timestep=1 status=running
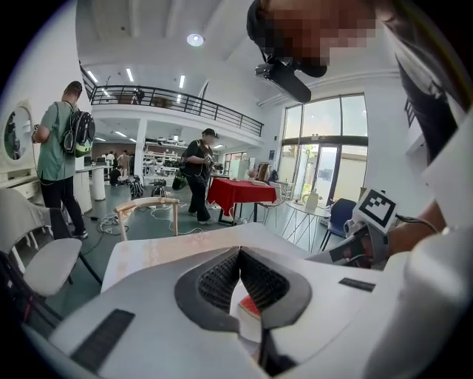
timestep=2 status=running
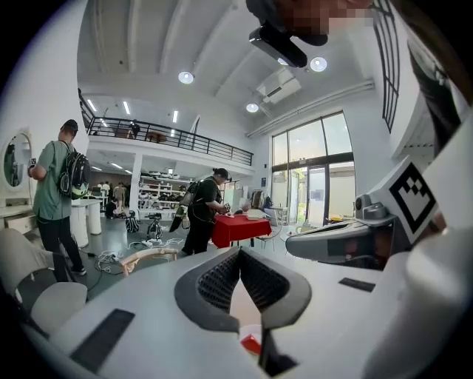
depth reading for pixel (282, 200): 491 centimeters
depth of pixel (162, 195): 386 centimeters
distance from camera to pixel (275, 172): 532 centimeters
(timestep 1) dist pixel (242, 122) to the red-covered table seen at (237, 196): 508 centimeters
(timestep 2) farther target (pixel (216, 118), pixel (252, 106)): Pixel (216, 118)
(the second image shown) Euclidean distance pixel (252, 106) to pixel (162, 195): 519 centimeters
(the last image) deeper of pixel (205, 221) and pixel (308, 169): Pixel (308, 169)
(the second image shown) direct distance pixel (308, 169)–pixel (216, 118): 508 centimeters
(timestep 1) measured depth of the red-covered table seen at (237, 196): 128 centimeters
